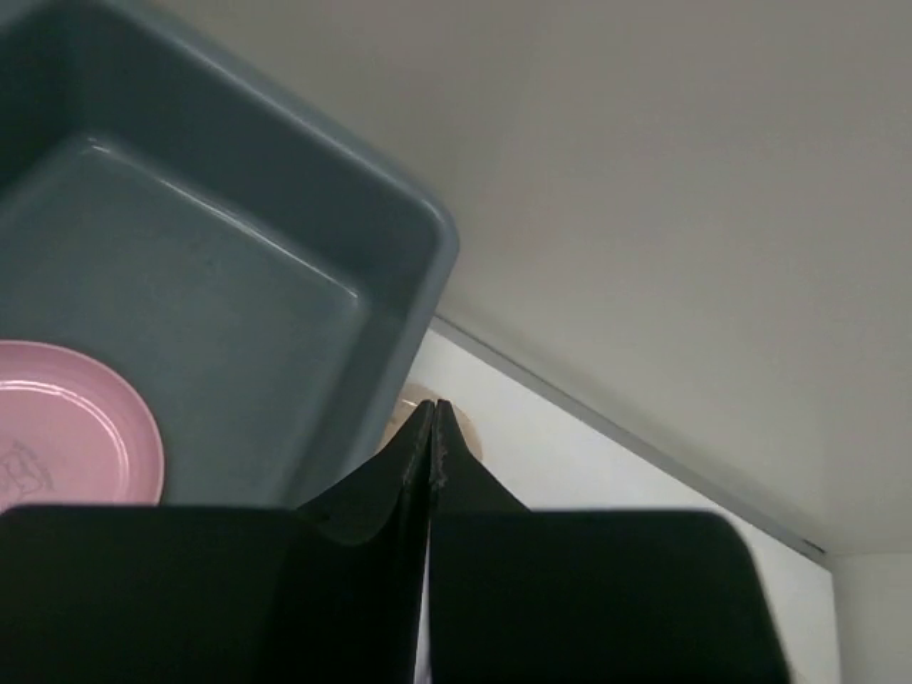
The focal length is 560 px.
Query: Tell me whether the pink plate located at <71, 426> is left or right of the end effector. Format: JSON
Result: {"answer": "left"}
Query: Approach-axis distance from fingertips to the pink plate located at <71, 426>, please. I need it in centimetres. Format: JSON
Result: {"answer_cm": 13.3}
